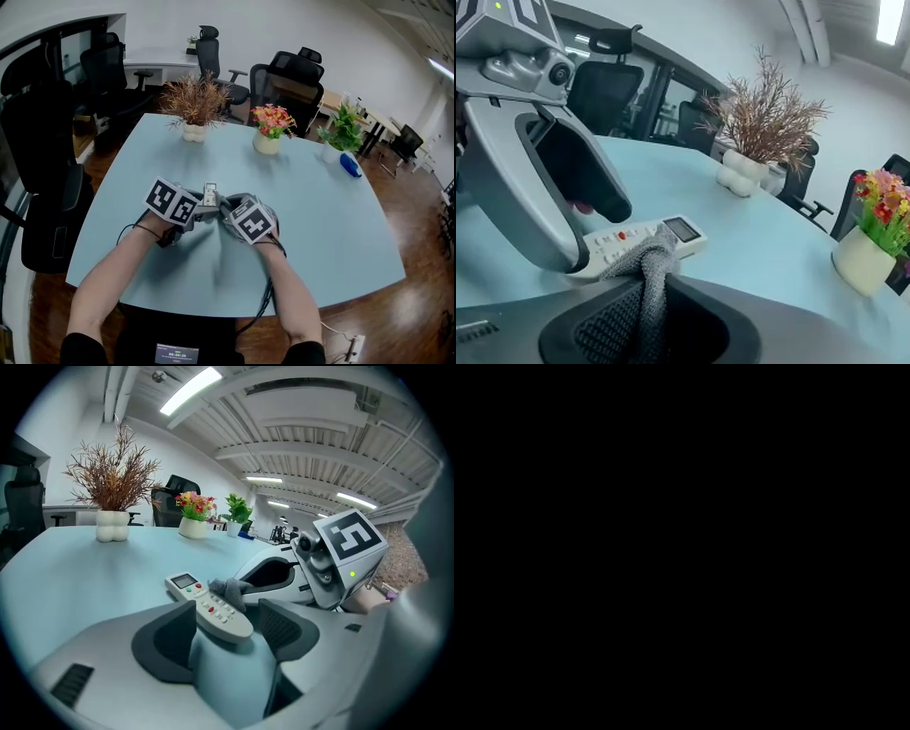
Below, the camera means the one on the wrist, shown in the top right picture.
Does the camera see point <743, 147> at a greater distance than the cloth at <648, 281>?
Yep
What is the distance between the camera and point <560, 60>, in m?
Somewhere near 0.088 metres.
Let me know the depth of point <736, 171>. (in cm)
It's about 37.3 centimetres away.
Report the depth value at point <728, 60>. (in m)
2.018 metres or so.
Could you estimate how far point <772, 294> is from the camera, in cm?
It's roughly 15.4 centimetres from the lens.
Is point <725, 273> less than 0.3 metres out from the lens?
Yep
